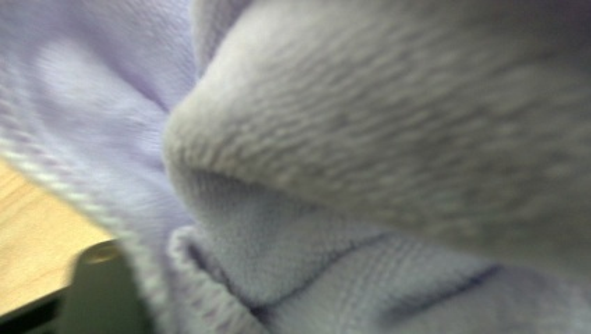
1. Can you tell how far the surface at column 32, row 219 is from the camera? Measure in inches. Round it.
4
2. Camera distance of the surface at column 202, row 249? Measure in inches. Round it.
3
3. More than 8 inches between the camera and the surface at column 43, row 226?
no
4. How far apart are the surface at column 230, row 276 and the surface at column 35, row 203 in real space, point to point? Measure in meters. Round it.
0.09
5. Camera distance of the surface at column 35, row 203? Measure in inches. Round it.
4
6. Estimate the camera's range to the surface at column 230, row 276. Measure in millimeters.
73
